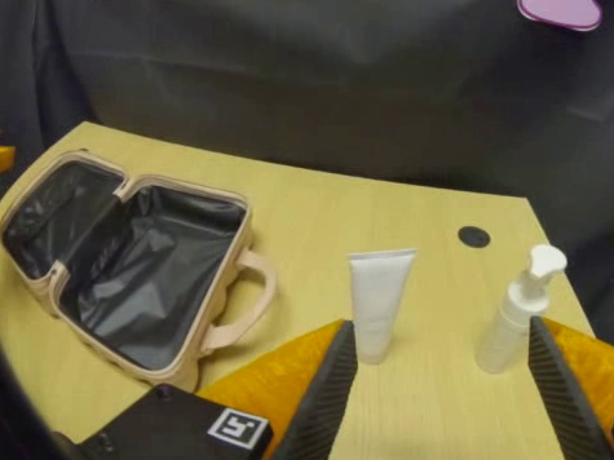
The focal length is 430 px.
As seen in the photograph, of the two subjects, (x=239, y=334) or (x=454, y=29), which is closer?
(x=239, y=334)

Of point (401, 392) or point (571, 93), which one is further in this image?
point (571, 93)

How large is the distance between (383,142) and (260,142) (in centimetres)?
23.6

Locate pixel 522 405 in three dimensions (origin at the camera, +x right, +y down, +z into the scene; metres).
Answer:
(0.214, 0.228, 0.384)

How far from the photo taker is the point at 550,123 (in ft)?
2.114

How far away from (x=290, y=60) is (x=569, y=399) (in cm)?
70.3

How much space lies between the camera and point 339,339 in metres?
0.139

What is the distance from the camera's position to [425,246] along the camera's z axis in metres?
0.619

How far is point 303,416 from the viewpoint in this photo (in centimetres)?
9.6

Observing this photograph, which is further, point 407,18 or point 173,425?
point 407,18

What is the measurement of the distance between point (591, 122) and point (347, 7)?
50.6 cm

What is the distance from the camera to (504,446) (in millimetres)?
342

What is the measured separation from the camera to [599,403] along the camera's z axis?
0.078 m

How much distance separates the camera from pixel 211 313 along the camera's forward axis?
1.449ft

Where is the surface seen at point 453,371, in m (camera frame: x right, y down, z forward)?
(0.150, 0.183, 0.430)

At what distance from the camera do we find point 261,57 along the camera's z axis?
2.240 ft

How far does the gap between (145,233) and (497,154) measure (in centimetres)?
61.6
